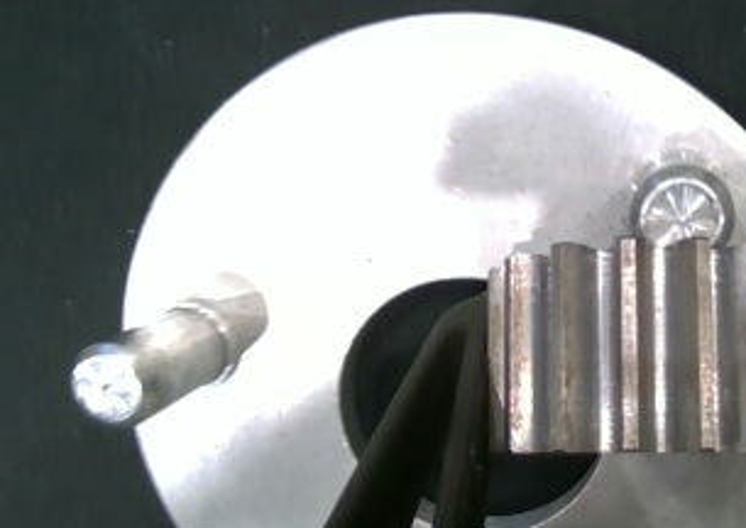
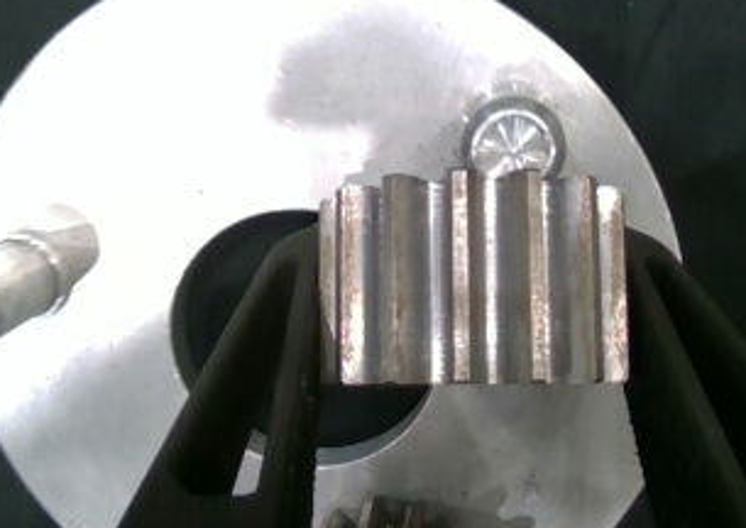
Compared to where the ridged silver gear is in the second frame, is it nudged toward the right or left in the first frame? Right.
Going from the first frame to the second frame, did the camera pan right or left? Right.
